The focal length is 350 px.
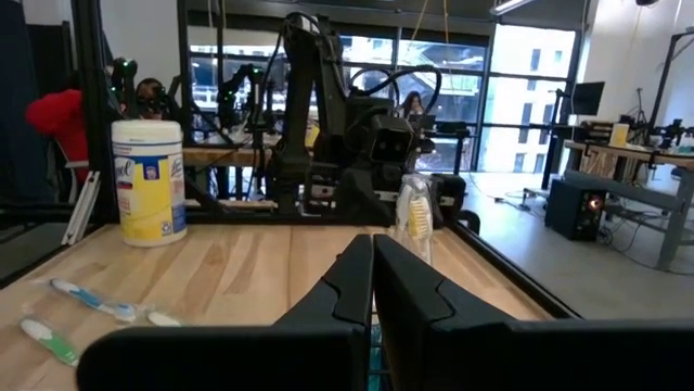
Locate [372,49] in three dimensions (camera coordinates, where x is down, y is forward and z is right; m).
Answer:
(-1.878, 4.652, 0.357)

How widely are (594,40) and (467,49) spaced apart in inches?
60.58

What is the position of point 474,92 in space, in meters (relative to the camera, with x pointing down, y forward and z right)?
(-1.363, 4.849, 1.776)

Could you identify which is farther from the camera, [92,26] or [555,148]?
[555,148]

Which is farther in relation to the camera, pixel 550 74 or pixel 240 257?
pixel 550 74

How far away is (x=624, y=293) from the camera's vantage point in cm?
214.5

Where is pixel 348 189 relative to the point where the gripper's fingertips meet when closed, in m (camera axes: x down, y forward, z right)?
(-0.021, 0.264, -0.007)

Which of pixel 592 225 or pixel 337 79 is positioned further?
pixel 592 225

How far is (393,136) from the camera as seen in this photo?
40.4 cm

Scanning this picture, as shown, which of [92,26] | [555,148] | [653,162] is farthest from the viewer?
[555,148]

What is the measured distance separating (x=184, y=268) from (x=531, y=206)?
156.17 inches

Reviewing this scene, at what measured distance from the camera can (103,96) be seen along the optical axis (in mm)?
647

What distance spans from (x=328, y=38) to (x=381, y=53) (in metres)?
4.424

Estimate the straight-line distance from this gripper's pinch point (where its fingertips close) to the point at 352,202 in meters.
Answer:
0.266

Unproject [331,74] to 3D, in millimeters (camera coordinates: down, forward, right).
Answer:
(-186, 560, -22)

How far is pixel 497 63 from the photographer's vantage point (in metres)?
4.773

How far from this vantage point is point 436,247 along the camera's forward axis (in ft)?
2.236

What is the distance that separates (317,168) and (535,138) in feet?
17.653

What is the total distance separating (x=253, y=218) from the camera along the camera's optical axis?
74.7 centimetres

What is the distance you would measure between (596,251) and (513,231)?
2.042ft

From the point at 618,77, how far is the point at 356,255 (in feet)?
18.745

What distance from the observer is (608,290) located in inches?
85.10

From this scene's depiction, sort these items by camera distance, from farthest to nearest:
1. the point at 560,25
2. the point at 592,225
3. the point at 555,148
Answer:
the point at 560,25, the point at 555,148, the point at 592,225

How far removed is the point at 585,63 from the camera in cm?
447.2

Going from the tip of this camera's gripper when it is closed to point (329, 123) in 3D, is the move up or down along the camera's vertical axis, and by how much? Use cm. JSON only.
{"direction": "up", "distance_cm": 12.0}

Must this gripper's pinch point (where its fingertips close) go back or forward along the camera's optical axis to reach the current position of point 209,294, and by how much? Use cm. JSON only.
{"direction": "forward", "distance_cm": 36.6}

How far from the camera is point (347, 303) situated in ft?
0.212
